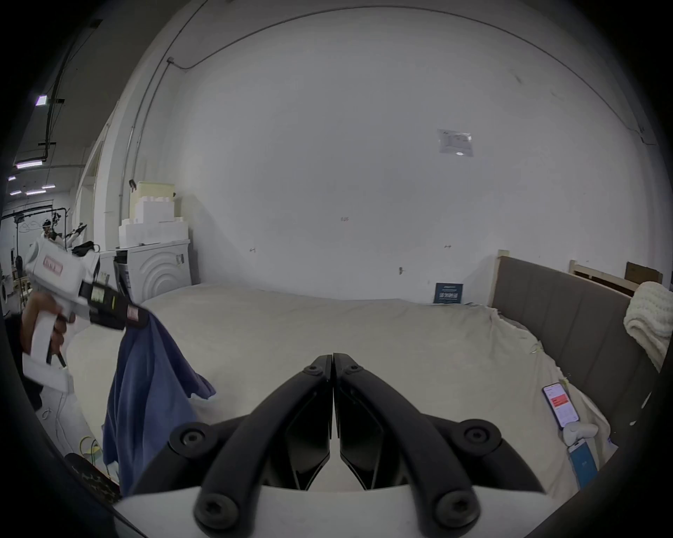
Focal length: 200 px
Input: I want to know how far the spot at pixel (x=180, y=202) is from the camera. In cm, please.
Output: Close to 140.4 cm.
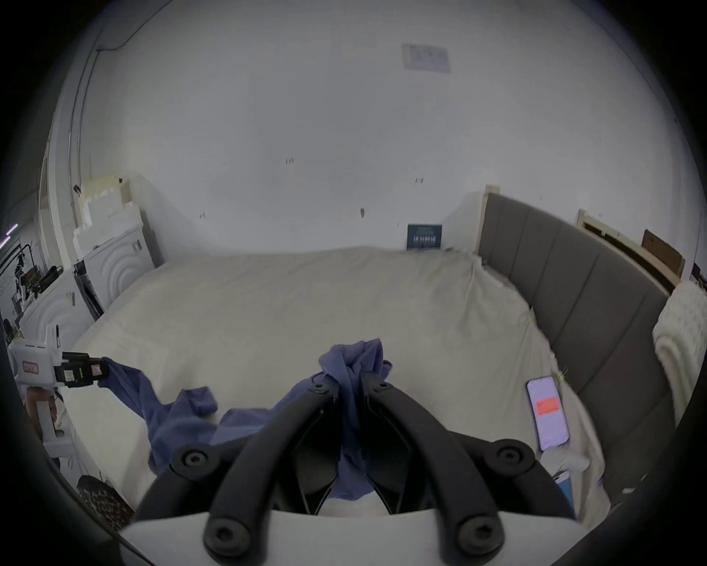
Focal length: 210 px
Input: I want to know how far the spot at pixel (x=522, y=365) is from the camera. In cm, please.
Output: Close to 35.3 cm.
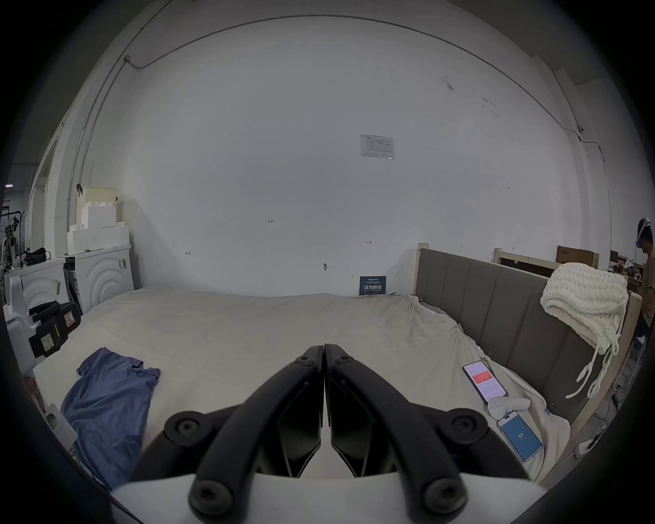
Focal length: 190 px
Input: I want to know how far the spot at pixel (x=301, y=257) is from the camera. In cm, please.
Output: Close to 118.7 cm.
